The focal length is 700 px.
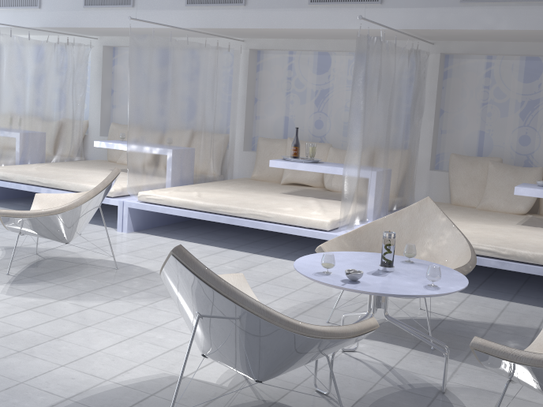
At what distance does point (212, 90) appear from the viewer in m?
7.60

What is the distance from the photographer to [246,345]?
8.76ft

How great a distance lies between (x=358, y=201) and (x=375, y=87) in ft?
3.03

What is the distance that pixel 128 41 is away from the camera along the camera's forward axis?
28.8ft

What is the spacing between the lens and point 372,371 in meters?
3.54

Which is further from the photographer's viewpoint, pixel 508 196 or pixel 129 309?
pixel 508 196

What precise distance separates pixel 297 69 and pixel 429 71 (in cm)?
159

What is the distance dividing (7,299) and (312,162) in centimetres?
321

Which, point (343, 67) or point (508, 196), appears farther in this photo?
point (343, 67)

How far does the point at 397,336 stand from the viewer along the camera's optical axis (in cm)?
410

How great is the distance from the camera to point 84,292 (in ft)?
14.9

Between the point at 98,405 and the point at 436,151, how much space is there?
517 cm

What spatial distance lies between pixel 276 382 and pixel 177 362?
52cm

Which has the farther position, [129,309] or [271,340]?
[129,309]

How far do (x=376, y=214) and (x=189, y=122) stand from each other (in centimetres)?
236

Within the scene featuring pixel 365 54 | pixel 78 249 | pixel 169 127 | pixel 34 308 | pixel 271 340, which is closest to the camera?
pixel 271 340

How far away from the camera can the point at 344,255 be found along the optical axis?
145 inches

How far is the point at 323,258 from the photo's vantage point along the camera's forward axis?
128 inches

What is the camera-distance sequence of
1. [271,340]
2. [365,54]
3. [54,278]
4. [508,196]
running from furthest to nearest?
[508,196], [365,54], [54,278], [271,340]

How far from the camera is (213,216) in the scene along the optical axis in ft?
19.8

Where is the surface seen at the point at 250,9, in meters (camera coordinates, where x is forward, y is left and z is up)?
(6.81, 0.21, 1.90)

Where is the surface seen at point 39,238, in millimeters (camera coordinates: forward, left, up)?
(6030, 2010, -304)

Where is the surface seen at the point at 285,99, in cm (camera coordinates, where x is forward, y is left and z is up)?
(806, -16, 120)
